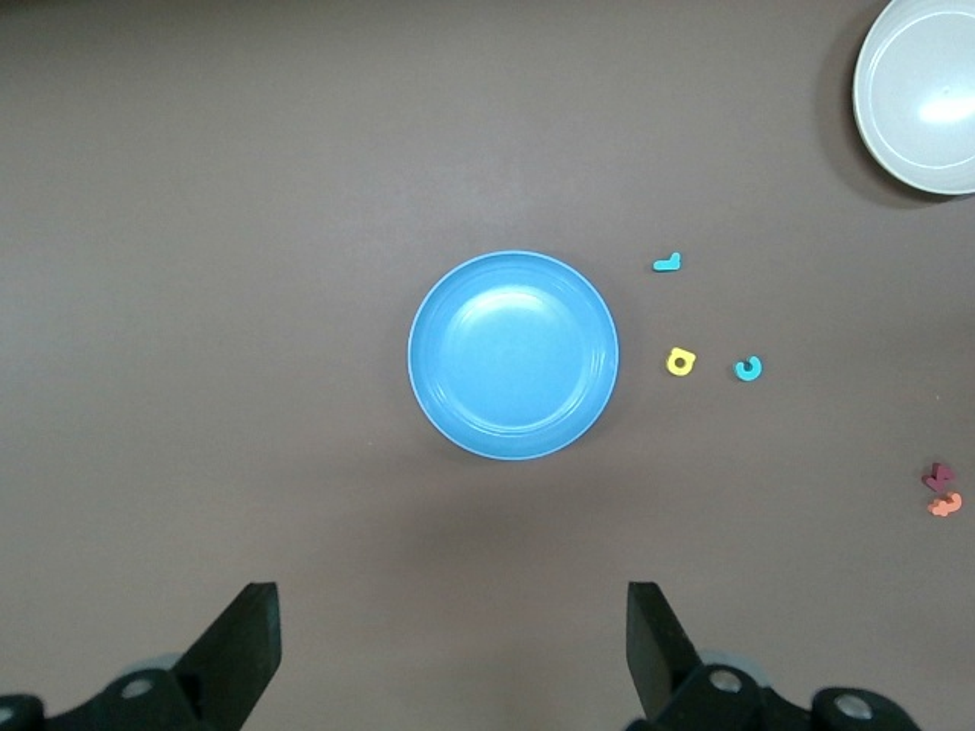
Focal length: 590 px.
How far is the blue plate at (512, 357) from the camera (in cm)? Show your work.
Real size ≈ 19.7 cm
Edges: (409, 355), (617, 355)
Size in pixels = 617 - 409 = 208 px
Depth = focal length · real size / size in pixels = 590 · 19.7 / 208 = 55.9 cm
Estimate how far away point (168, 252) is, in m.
0.56
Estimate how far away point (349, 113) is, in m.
0.55
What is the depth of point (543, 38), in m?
0.54
